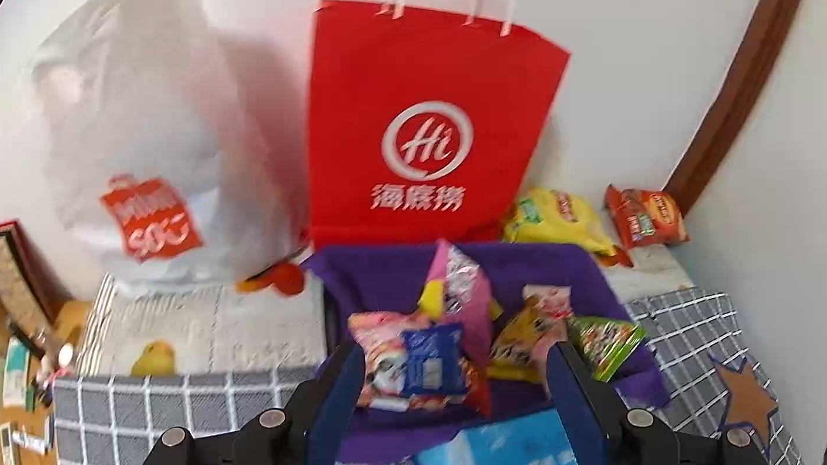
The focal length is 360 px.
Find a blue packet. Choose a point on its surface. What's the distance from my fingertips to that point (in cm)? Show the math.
Where the fingertips would meet: pixel (455, 350), depth ~ 13.1 cm
Blue packet: pixel (433, 370), depth ~ 27.2 cm
Forward = object depth - fingertip depth = 27.2 - 13.1 = 14.1 cm
Right of the fingertips ~ -1.7 cm
Down from the fingertips ~ 5.5 cm
Straight-line distance = sqrt(forward**2 + right**2 + down**2) = sqrt(14.1**2 + (-1.7)**2 + 5.5**2) = 15.2 cm
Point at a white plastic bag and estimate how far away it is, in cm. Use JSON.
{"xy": [161, 180], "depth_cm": 21.0}
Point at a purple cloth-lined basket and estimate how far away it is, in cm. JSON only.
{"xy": [366, 278], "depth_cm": 37.7}
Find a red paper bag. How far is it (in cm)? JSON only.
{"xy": [431, 106], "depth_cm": 30.1}
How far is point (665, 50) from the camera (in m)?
0.42
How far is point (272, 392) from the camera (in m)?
0.26
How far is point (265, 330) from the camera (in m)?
0.31
